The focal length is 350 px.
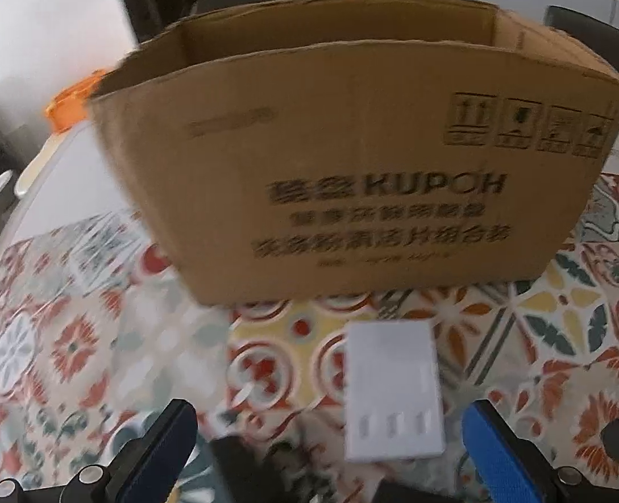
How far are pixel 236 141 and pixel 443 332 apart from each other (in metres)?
0.15

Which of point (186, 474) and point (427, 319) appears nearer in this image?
point (186, 474)

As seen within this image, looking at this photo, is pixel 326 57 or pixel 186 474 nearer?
pixel 326 57

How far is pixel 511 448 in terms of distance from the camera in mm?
68

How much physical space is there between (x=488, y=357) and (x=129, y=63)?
0.835 feet

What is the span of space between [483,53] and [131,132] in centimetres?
12.5

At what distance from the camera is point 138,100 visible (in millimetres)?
104

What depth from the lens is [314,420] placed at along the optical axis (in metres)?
0.17

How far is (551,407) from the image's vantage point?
6.01 inches

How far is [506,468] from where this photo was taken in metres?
0.07

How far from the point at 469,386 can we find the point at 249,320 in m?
0.14

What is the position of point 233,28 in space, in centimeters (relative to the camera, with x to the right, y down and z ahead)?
(-5.3, -15.7, 20.3)

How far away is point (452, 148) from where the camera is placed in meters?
0.12

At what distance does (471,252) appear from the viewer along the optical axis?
175 mm

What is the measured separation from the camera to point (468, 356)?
0.596 ft

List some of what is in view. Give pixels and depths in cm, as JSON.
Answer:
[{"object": "black bar", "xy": [248, 495], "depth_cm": 12.7}, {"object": "white charger", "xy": [393, 393], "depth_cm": 16.0}, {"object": "open carton", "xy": [361, 148], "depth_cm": 12.6}]

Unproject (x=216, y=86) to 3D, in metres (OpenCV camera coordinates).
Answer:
(-0.031, -0.055, 0.104)
